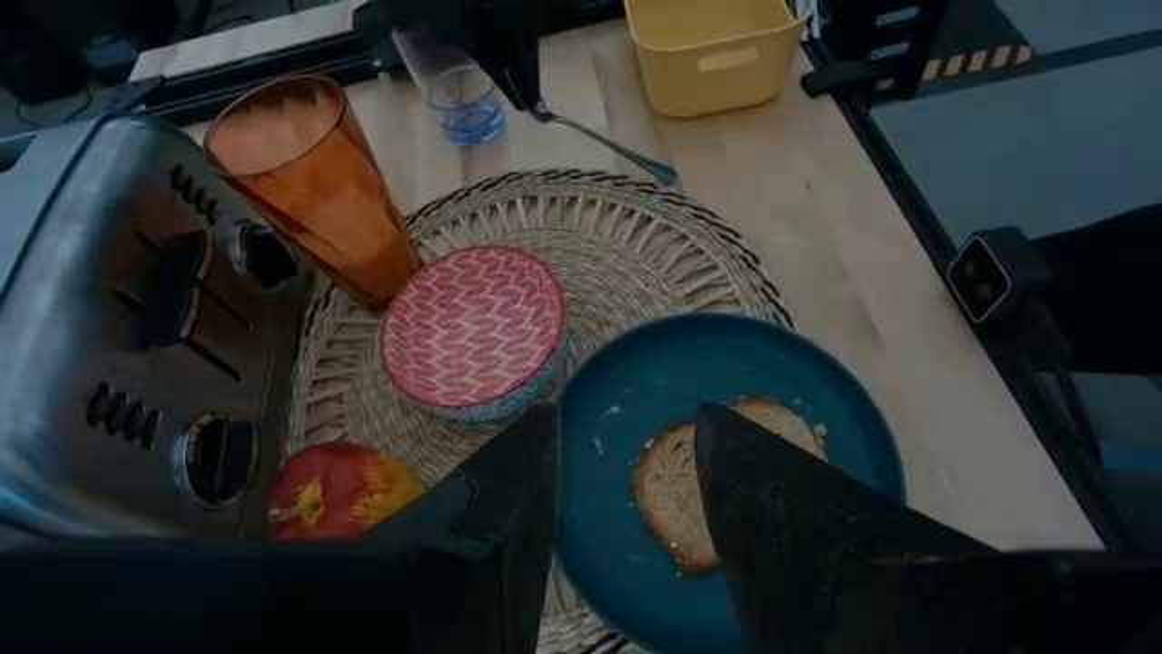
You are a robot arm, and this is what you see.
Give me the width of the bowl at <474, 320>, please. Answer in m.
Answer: Approx. 0.120 m.
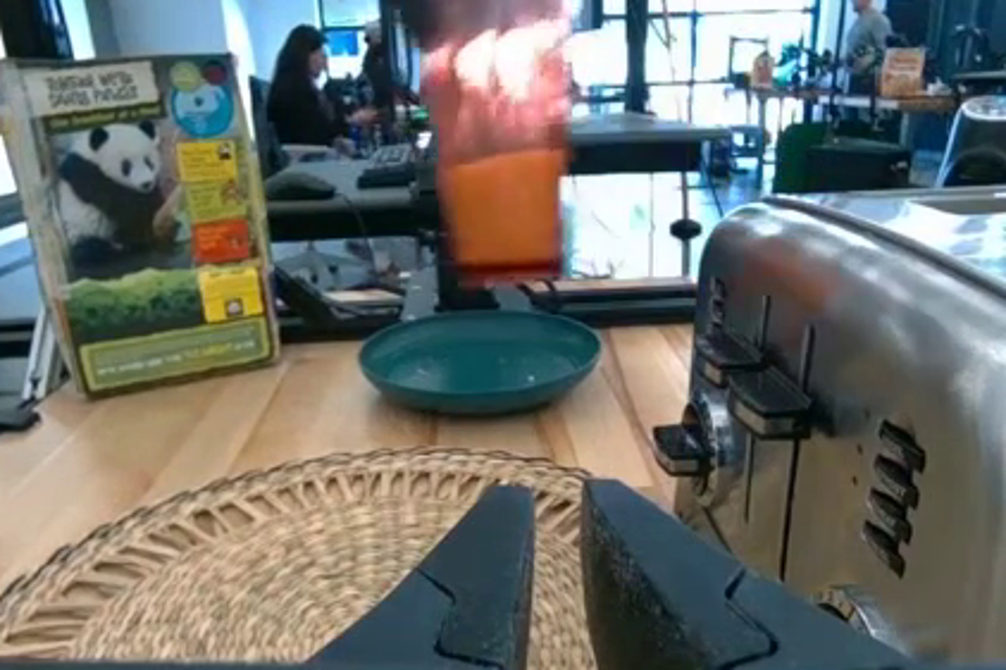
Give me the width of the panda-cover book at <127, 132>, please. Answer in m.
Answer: Approx. 0.175 m.
